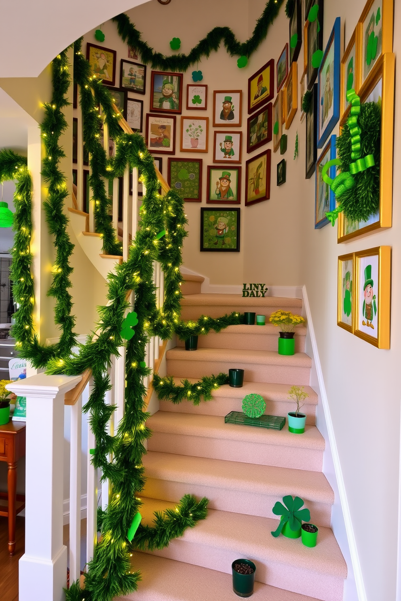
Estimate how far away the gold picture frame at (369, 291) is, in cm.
120.5
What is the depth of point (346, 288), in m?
1.562
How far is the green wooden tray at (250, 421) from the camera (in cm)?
208.8
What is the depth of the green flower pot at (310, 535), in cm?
158.0
